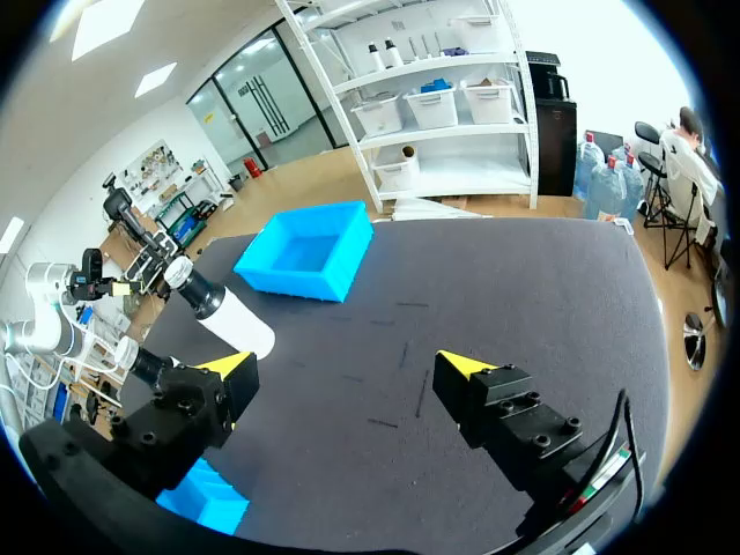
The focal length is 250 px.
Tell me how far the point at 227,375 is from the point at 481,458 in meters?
0.250

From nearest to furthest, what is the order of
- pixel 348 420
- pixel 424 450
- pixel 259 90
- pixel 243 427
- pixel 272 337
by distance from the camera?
pixel 424 450
pixel 348 420
pixel 243 427
pixel 272 337
pixel 259 90

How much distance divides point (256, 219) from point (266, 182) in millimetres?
1189

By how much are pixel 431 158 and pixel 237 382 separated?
198.3 cm

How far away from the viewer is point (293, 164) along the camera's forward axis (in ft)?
11.710

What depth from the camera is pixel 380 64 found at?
0.989m

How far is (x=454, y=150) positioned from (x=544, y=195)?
74.4cm

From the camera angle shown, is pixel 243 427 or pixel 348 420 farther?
pixel 243 427

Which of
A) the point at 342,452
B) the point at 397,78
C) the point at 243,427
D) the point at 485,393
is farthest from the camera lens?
the point at 397,78

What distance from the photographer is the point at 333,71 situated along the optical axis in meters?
1.870

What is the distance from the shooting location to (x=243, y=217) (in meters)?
2.898

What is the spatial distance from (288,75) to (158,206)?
117.68 inches

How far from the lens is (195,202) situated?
12.059 feet

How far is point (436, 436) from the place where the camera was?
206 mm

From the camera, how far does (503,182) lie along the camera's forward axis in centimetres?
127.5

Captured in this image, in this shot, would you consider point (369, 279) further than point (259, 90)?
No

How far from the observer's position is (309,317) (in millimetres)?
387

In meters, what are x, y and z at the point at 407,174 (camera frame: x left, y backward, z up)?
(-0.323, -1.452, 0.618)

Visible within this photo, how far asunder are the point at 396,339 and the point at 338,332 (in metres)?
0.088

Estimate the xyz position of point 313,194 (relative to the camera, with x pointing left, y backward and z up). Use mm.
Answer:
(457, -2503, 813)

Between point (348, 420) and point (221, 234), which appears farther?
point (221, 234)

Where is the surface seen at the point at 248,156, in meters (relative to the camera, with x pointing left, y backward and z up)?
(2.037, -3.908, 2.144)

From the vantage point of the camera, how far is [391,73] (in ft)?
3.276
